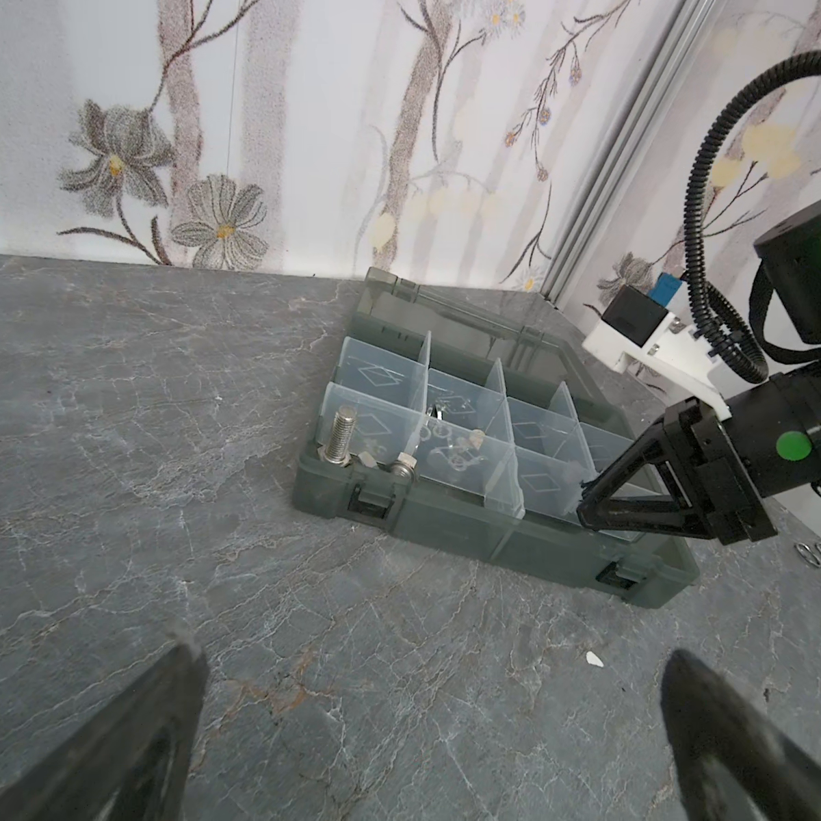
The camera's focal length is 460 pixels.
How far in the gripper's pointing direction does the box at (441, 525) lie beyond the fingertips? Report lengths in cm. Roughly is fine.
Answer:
~17 centimeters.
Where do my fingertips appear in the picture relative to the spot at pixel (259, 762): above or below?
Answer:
In the picture, the fingertips are above the spot at pixel (259, 762).
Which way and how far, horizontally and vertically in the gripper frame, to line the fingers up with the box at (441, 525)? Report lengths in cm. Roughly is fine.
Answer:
Move the gripper 1 centimeter right and 11 centimeters down.
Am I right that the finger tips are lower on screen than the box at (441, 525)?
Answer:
Yes.
